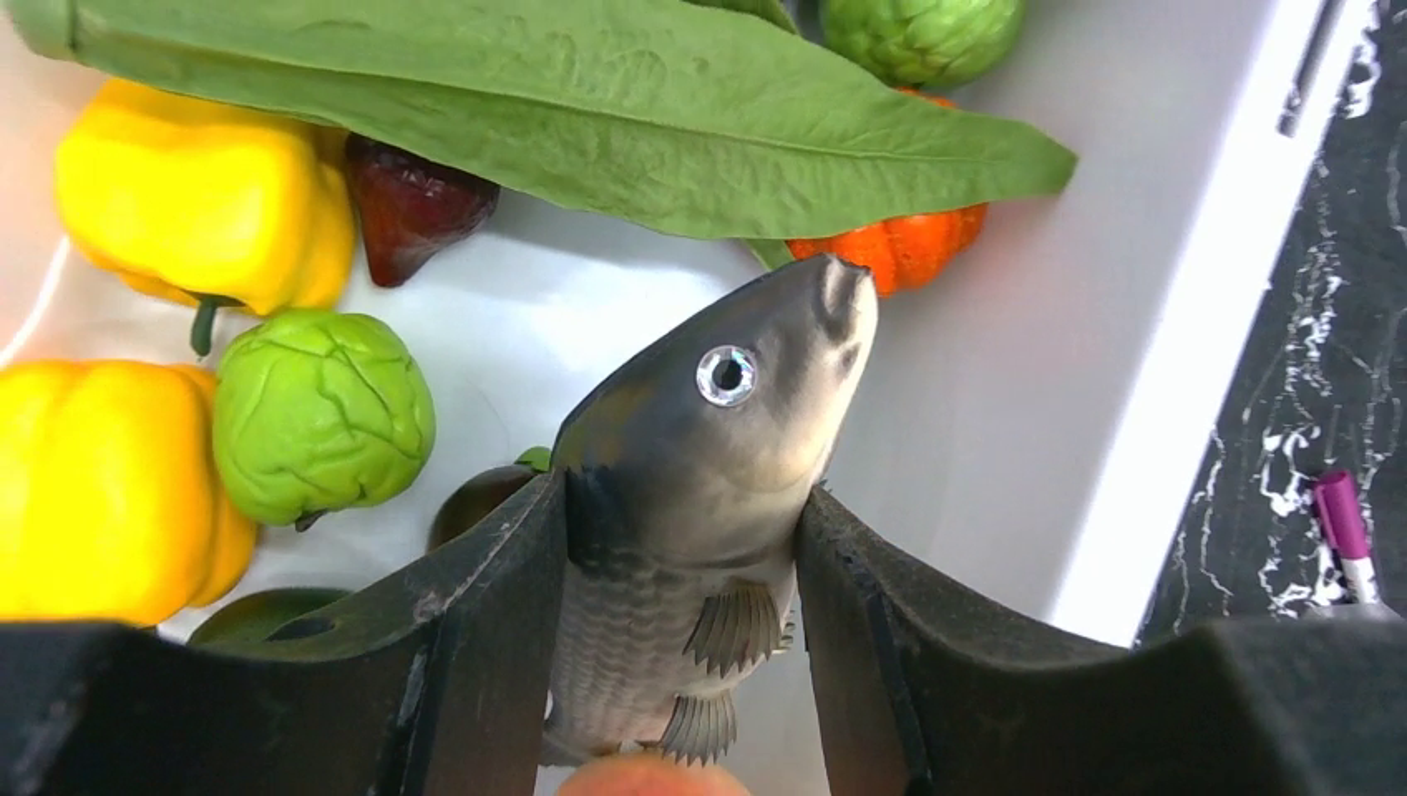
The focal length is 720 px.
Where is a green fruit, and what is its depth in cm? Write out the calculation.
Pixel: (324, 410)
Edge pixels: (285, 311), (348, 507)
Size in pixels = sqrt((348 - 285)^2 + (507 - 311)^2) = 206 px
Real size ≈ 6.2 cm
Depth = focal length * real size / size in pixels = 720 * 6.2 / 206 = 21.7 cm
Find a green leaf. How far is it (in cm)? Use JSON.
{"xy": [652, 111], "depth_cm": 20.5}
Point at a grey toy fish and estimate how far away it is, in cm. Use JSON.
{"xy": [691, 448], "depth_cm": 12.1}
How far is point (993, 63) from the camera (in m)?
0.252
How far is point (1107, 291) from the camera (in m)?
0.176
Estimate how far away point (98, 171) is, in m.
0.195
